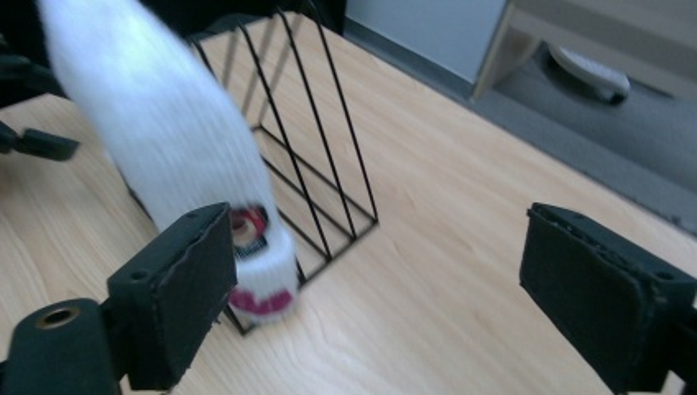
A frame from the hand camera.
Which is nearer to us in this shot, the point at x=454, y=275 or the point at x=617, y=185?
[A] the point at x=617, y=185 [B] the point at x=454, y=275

[B] the point at x=454, y=275

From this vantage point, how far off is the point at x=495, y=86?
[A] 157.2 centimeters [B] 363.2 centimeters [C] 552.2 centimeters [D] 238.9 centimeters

[A] 157.2 centimeters

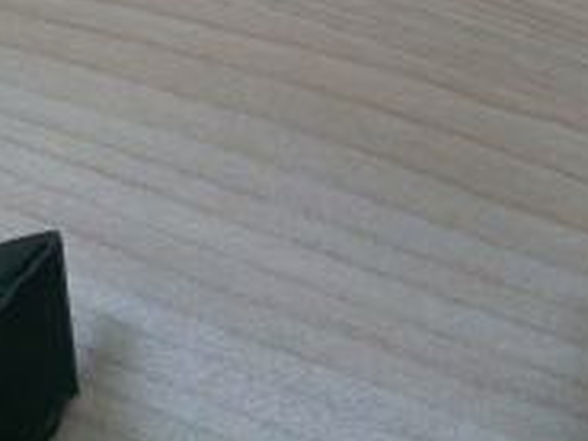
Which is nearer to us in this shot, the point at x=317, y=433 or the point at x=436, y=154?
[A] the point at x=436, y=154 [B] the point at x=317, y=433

[B] the point at x=317, y=433

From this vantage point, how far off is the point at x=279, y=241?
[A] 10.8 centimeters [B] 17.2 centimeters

[A] 10.8 centimeters

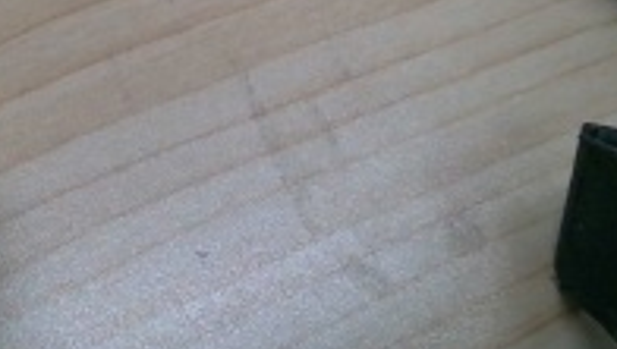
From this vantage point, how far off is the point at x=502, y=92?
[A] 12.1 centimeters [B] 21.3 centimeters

[A] 12.1 centimeters

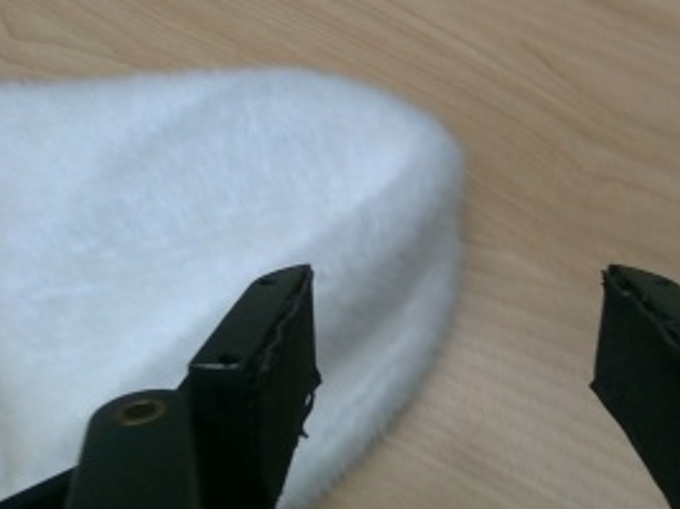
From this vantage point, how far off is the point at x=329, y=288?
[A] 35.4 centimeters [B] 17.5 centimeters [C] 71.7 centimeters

[B] 17.5 centimeters

